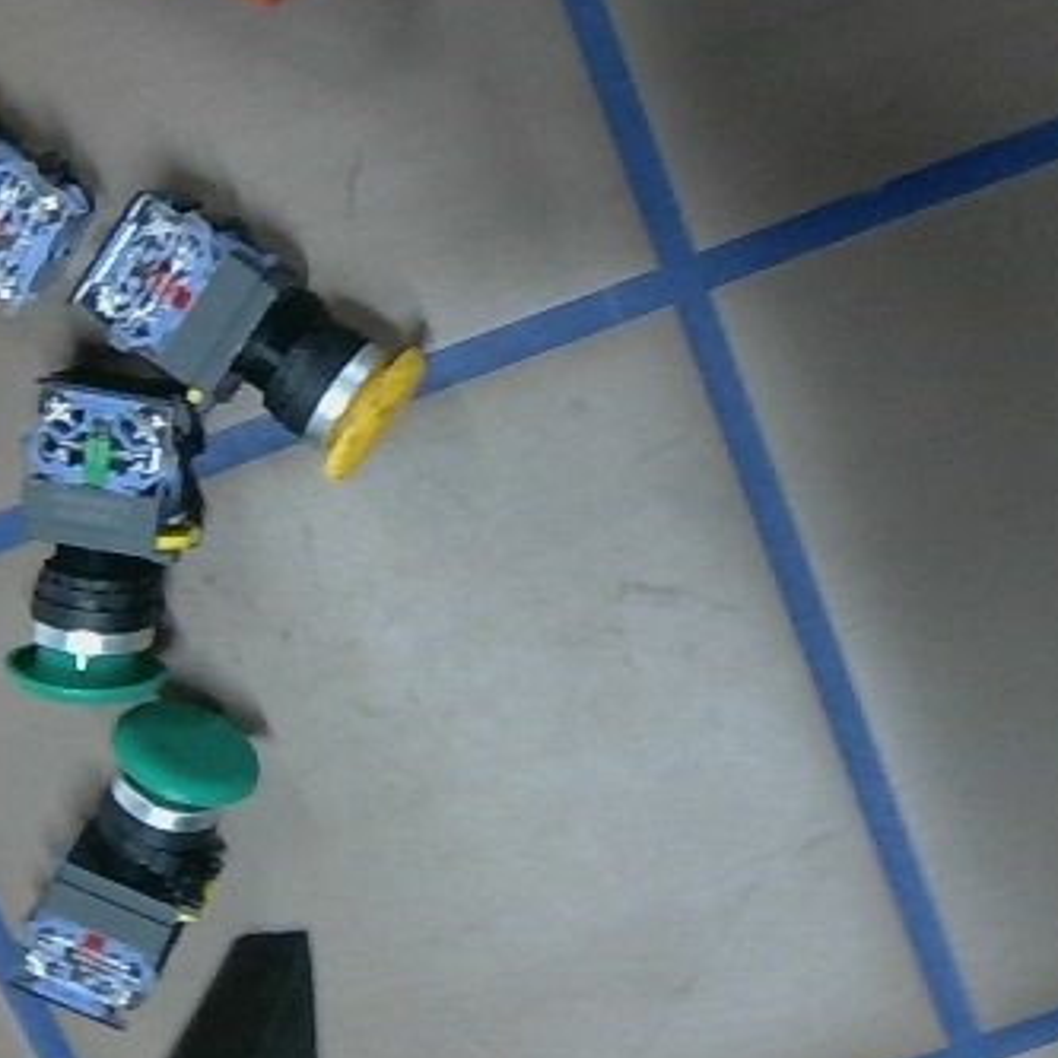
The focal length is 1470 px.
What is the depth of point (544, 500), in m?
0.385
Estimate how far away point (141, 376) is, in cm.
37.0
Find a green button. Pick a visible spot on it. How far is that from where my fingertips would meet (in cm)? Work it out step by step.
Where the fingertips would meet: at (770, 946), depth ~ 16.0 cm
Green button: at (185, 754), depth ~ 36.7 cm
Forward = object depth - fingertip depth = 36.7 - 16.0 = 20.7 cm
Right of the fingertips ~ -13.1 cm
Down from the fingertips ~ 2.7 cm
Distance = sqrt(forward**2 + right**2 + down**2) = sqrt(20.7**2 + (-13.1)**2 + 2.7**2) = 24.6 cm
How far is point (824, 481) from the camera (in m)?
0.387
